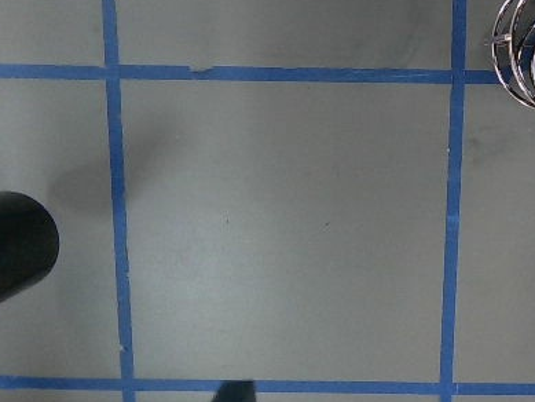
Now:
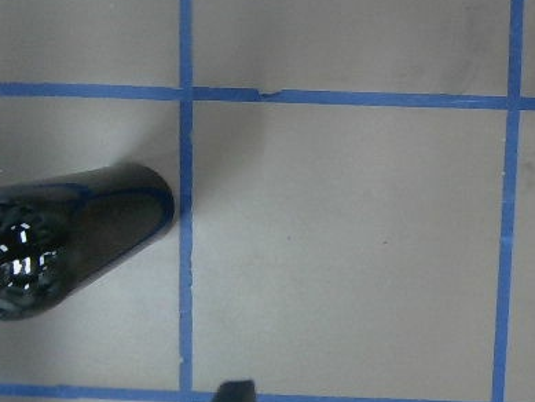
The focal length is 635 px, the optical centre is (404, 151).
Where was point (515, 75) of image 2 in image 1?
[459, 47]
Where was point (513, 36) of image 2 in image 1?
[456, 6]
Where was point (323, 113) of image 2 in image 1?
[258, 91]
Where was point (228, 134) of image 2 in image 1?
[159, 114]
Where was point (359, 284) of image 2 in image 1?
[302, 267]
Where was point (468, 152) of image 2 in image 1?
[411, 129]
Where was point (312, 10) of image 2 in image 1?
out of view
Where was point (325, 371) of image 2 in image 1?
[270, 355]
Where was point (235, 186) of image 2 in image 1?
[169, 169]
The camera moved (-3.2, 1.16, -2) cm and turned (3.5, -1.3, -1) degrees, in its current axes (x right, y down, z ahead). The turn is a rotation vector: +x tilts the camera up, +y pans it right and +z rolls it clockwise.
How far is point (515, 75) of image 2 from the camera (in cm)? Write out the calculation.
Same point in image 1: (459, 47)
Lens distortion: small
With the camera's turn undone = (459, 47) rotated by (-3.5, 1.3, 1) degrees = (475, 87)
Parallax in x = 475 - 515 = -40 px
Pixels from centre = 475 - 404 = 71 px
Depth = (focal length * move right - pixels from centre * move ahead) / parallax = (635 * (-3.2) - 71 * (-2)) / (-40) = (-2032 - (-142)) / (-40) = -1890 / (-40) = 47.2 cm
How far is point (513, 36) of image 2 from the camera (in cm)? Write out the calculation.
Same point in image 1: (456, 6)
Lens distortion: small
With the camera's turn undone = (456, 6) rotated by (-3.5, 1.3, 1) degrees = (472, 47)
Parallax in x = 472 - 513 = -41 px
Pixels from centre = 472 - 404 = 68 px
Depth = (focal length * move right - pixels from centre * move ahead) / parallax = (635 * (-3.2) - 68 * (-2)) / (-41) = (-2032 - (-136)) / (-41) = -1896 / (-41) = 46.2 cm
